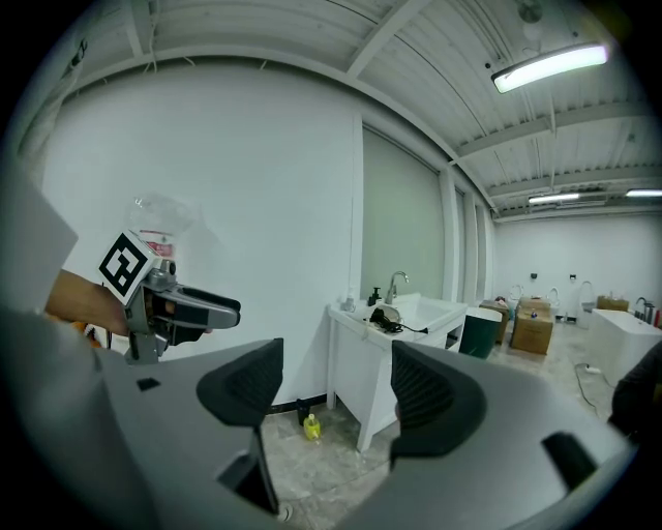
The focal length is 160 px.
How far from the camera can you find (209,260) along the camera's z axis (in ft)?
2.306

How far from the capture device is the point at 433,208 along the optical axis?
1.907 m

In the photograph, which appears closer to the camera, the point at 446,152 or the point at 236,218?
the point at 236,218

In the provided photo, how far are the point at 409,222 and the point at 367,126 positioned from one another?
1.167m

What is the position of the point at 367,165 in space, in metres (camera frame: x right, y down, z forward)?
(0.329, -0.967, 1.354)

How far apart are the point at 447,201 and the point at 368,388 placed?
100.65 inches

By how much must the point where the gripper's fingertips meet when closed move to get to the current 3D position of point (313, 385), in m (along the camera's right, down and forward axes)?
(-0.139, 0.832, 0.863)

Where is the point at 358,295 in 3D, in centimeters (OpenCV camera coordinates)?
(17.9, 22.7, 111.7)

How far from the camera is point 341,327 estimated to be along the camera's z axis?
0.892 m

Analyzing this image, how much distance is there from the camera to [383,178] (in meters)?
1.446

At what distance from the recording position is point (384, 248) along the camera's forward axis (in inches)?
56.28

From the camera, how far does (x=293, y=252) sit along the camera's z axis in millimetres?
907

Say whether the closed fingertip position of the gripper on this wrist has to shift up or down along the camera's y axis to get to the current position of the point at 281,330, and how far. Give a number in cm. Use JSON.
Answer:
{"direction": "down", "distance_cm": 34.8}

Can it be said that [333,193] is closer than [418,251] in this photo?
Yes

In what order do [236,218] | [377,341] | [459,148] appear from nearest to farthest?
[377,341]
[236,218]
[459,148]

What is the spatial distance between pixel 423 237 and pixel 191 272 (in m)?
2.186

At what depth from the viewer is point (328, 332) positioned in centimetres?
101.5

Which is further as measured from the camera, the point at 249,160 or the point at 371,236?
the point at 371,236

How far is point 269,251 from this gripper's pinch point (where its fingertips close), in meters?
0.832

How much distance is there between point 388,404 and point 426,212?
80.73 inches

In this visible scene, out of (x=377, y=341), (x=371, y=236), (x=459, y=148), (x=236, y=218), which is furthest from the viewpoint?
(x=459, y=148)

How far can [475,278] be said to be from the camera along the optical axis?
2330mm

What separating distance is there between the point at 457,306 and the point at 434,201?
1590 millimetres

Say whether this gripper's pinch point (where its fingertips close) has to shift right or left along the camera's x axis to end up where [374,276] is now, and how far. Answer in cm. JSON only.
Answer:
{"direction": "right", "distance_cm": 37.6}

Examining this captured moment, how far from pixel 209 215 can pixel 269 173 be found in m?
0.427

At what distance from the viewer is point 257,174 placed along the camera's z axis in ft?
2.620

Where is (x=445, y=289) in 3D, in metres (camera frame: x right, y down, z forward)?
(1.605, 0.359, 1.963)
